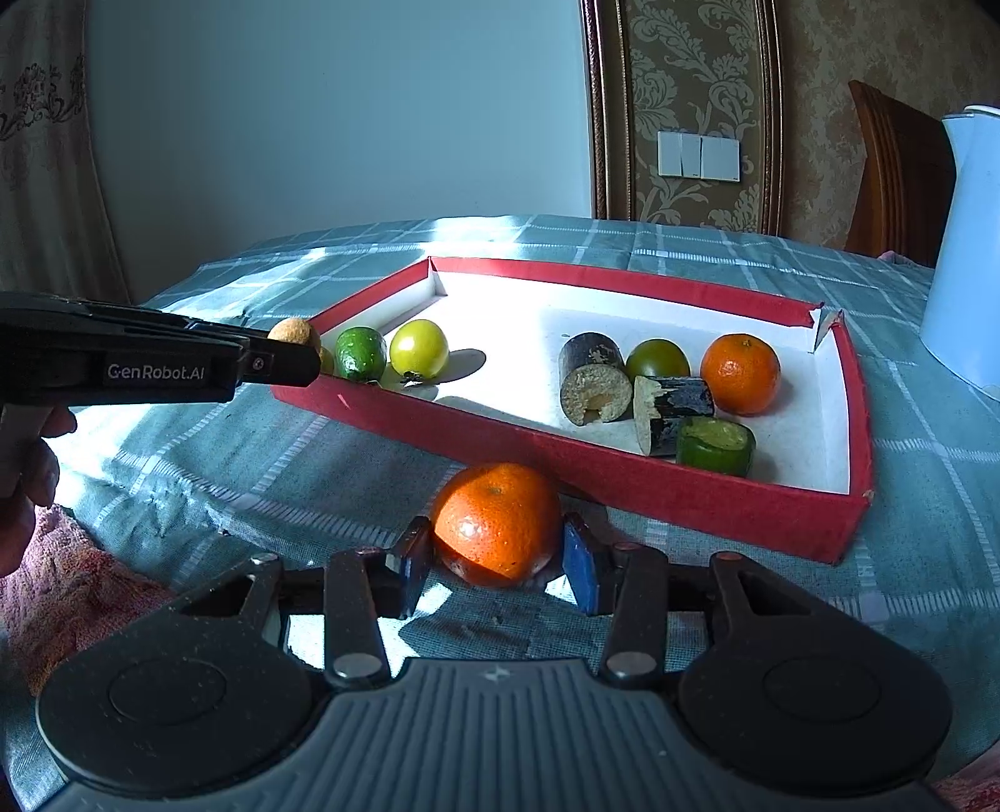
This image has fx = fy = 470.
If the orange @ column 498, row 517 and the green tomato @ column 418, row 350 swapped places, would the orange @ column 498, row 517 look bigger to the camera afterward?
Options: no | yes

no

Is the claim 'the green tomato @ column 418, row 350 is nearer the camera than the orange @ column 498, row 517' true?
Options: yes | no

no

